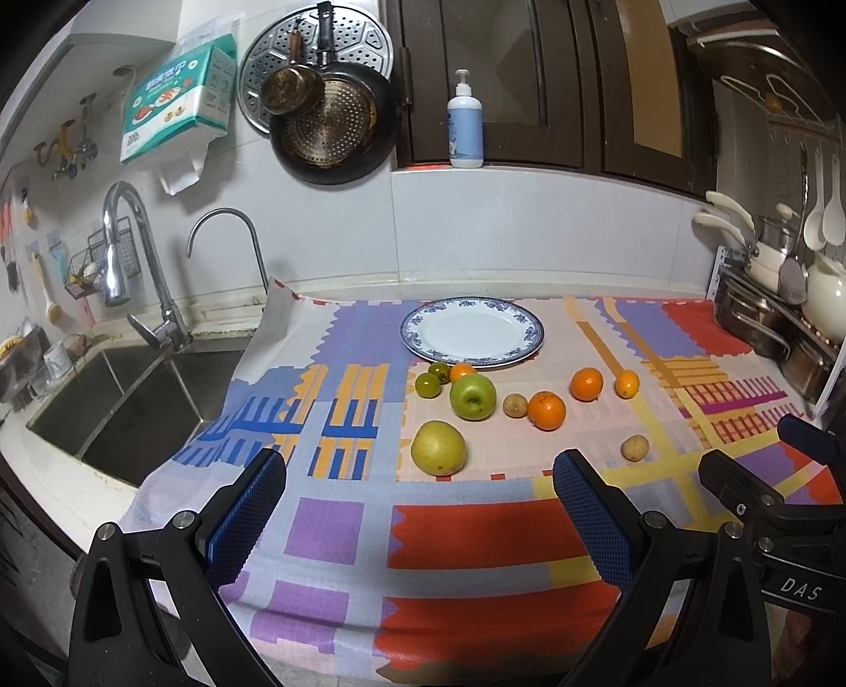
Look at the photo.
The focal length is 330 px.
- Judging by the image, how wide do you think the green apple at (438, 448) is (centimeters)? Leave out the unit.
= 4.8
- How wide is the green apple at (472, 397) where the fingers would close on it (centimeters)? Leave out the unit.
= 4.8
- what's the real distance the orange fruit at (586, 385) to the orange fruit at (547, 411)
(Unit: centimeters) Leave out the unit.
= 7.5
